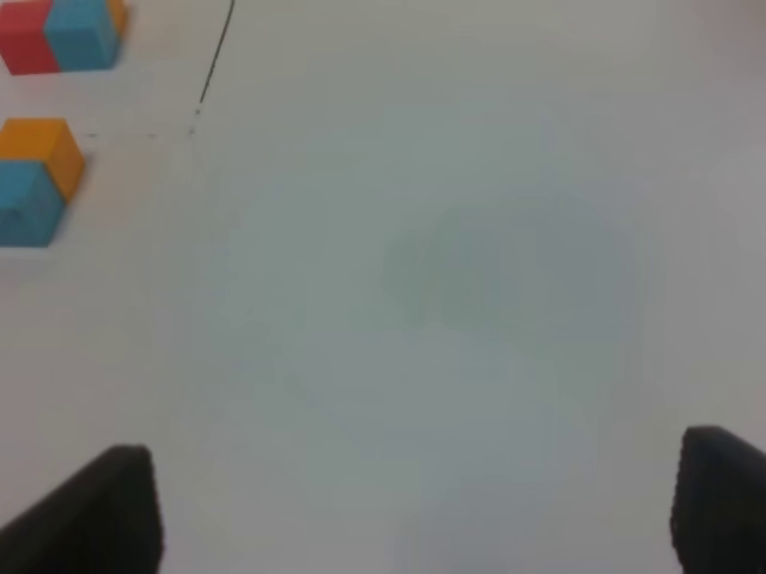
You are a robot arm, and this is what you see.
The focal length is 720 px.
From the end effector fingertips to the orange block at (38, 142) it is fifteen inches.
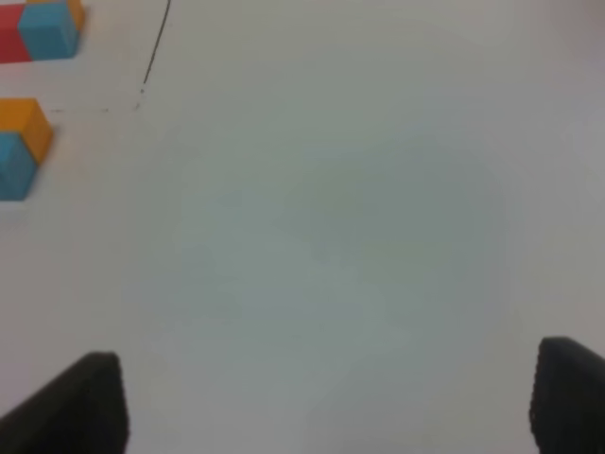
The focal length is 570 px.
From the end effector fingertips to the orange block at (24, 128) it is fourteen inches.
